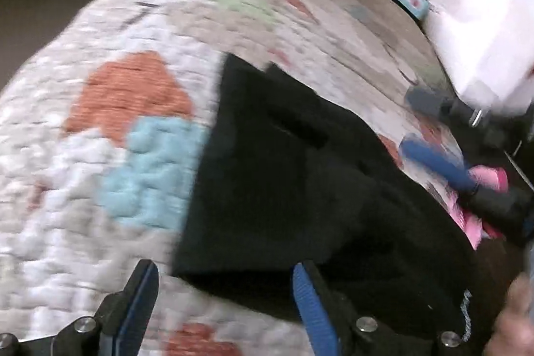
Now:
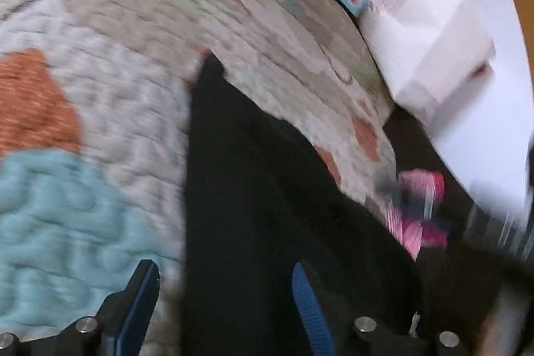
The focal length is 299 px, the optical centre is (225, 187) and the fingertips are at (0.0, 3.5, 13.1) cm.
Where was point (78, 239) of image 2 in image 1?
[189, 174]
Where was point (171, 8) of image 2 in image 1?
[251, 21]
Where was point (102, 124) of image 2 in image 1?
[206, 103]
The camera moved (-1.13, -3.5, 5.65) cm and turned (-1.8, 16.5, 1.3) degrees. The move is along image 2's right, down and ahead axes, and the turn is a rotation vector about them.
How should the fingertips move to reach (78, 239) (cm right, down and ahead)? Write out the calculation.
Match in image 1: (189, 174)
Lens distortion: noticeable, but triangulation still works here
Without the rotation = (189, 174) rotated by (1.8, -16.5, -1.3) degrees = (95, 165)
Shift in y = 165 - 239 = -74 px
Pixels from centre = 165 - 187 = -22 px
Depth = (focal length * move down - pixels from centre * move ahead) / shift = (299 * (-3.5) - (-22) * 5.65) / (-74) = (-1046.5 - (-124.3)) / (-74) = -922.2 / (-74) = 12.5 cm
Right of the camera ~ -6.8 cm
Down from the camera ~ 2.4 cm
From the fingertips = (right, down, depth) - fingertips = (-6.8, 2.4, 12.5) - (0.0, 3.5, 13.1) = (-6.8, -1.1, -0.6) cm
If I closed now, would that point be between the fingertips? no
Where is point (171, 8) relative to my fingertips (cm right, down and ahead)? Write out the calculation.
Match in image 1: (251, 21)
Lens distortion: too large to triangulate
Depth by eye ~ 23.4 cm
Right of the camera ~ -5.0 cm
Down from the camera ~ -16.3 cm
From the fingertips = (right, down, depth) - fingertips = (-5.0, -16.3, 23.4) - (0.0, 3.5, 13.1) = (-5.0, -19.8, 10.3) cm
If I closed now, would that point be between the fingertips? no
